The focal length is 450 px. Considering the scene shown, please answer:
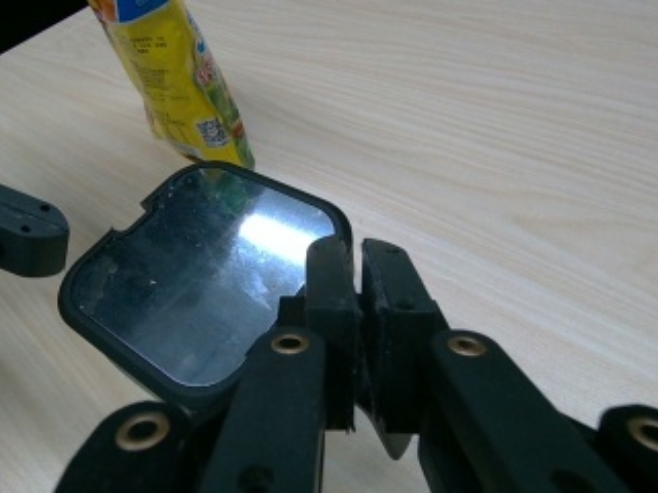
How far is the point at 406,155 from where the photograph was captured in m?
0.279

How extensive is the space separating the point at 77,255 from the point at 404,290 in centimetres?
23.7

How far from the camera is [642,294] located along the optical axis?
206mm

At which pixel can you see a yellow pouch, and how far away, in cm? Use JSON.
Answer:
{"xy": [171, 70], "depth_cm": 21.8}

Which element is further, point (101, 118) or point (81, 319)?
point (101, 118)

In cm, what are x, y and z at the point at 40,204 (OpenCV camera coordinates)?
(-10.0, -1.5, 15.1)

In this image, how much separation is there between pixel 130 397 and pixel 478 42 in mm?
340

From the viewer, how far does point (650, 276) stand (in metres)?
0.211

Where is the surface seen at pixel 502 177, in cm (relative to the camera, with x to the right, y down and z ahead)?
(9.9, -3.9, 25.9)

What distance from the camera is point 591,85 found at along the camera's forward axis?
11.84 inches

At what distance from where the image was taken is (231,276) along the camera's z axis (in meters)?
0.118

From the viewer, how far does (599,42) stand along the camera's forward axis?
33.0 cm

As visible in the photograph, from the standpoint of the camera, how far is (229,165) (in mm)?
157

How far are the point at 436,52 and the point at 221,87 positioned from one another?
18.6 cm

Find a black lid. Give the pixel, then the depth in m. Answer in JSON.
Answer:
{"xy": [196, 286], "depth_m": 0.119}

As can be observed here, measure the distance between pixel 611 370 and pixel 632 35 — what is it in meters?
0.270

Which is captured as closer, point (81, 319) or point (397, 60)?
point (81, 319)

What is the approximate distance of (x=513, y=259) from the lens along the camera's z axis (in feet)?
0.737

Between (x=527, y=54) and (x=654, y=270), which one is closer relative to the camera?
(x=654, y=270)
